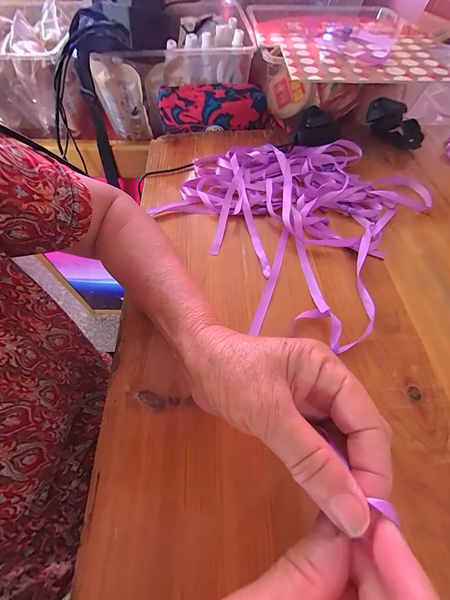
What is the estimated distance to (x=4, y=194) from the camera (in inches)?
7.05

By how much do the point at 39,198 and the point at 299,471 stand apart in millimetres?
250

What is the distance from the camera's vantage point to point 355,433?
0.409ft

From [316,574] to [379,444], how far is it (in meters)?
0.057

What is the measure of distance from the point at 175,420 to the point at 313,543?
0.454 feet

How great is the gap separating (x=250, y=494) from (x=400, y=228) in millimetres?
360

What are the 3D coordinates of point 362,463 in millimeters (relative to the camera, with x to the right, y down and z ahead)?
(63, 75, 119)

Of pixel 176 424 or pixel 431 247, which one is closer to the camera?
pixel 176 424

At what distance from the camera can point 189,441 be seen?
21.5 centimetres

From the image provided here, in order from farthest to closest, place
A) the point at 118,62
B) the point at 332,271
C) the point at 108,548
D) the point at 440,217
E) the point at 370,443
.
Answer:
the point at 118,62 > the point at 440,217 > the point at 332,271 > the point at 108,548 > the point at 370,443

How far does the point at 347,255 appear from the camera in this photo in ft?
1.023

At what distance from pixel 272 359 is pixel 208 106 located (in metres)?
0.465

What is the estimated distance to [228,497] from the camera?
7.67 inches

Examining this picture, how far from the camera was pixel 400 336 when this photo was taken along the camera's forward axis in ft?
0.842

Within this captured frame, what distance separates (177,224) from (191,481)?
28.6 cm

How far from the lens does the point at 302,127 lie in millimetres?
418

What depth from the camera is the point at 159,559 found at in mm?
177

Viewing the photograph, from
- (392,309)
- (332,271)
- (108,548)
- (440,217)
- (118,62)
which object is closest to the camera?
(108,548)

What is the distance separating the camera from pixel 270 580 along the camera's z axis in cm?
10.3

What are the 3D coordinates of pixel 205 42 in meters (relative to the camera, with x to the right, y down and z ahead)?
(-0.032, -0.423, 0.421)

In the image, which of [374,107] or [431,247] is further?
[374,107]

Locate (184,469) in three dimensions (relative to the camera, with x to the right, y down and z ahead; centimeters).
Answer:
(-3.2, 13.6, 20.6)

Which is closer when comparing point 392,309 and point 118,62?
point 392,309
